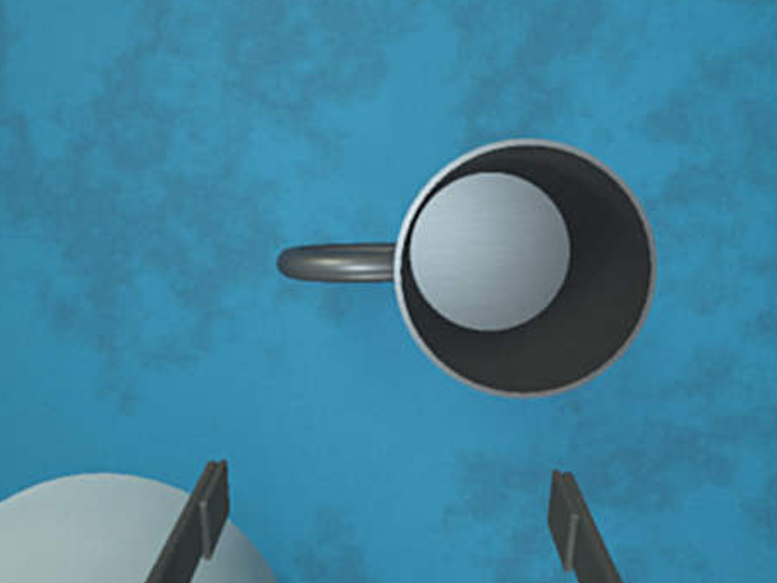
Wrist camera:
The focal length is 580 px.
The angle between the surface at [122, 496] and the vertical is 7 deg.
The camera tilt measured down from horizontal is 81 deg.
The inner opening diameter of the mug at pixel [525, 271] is 0.07 m.
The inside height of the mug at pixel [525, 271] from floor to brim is 0.07 m.
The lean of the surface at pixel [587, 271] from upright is 5 deg.
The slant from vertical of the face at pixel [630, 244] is 2 deg.
